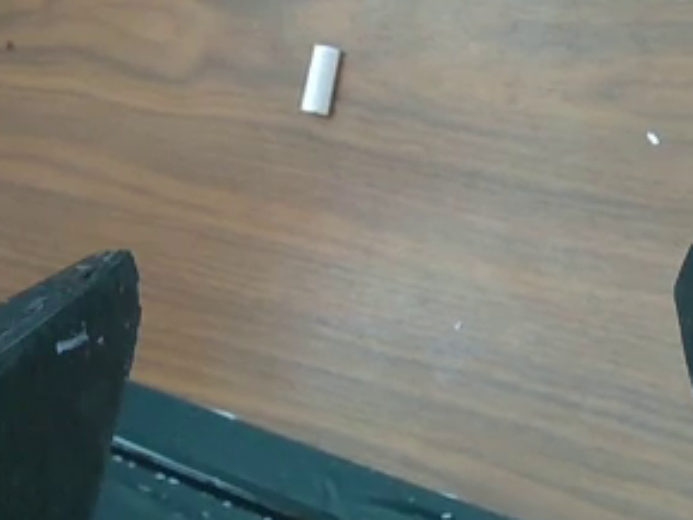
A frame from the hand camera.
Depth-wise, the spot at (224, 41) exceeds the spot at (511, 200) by 0.06 m.
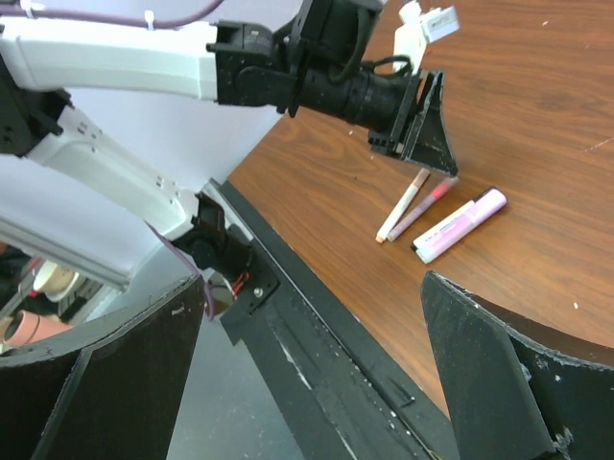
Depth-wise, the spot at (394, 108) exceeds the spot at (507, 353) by 0.30 m.
